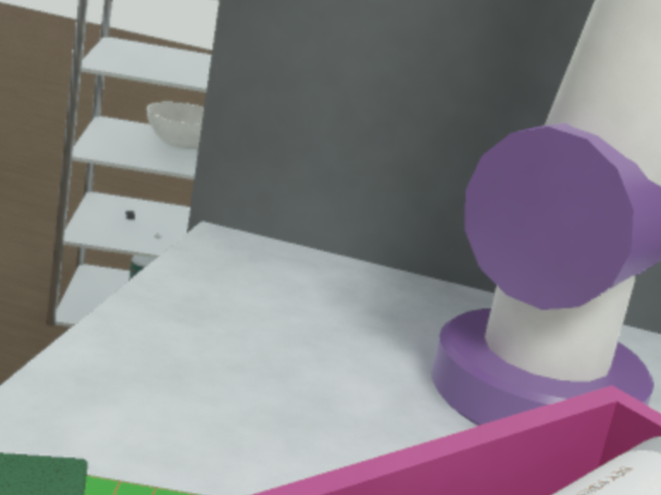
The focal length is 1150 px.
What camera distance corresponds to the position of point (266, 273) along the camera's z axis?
2.872 feet

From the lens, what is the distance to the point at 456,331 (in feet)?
2.433

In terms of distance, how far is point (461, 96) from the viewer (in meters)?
0.877

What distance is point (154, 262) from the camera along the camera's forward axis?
0.857 m

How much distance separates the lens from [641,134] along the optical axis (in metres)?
0.640

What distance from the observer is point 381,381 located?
28.96 inches

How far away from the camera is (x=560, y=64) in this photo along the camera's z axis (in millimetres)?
852

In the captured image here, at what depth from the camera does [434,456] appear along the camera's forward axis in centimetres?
41.0

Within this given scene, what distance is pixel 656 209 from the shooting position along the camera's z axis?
2.152 ft
